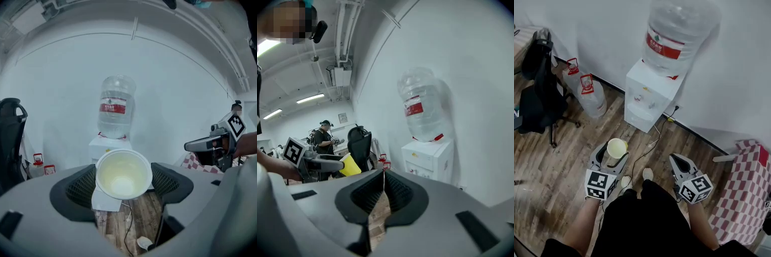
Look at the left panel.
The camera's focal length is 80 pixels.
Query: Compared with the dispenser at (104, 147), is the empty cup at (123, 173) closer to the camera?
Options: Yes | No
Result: Yes
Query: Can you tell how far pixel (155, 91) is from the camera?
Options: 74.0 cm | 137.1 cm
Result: 74.0 cm
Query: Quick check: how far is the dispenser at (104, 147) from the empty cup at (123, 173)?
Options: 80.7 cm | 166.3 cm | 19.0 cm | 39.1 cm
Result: 39.1 cm
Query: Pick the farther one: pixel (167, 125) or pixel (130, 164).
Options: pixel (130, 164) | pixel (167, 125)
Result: pixel (167, 125)
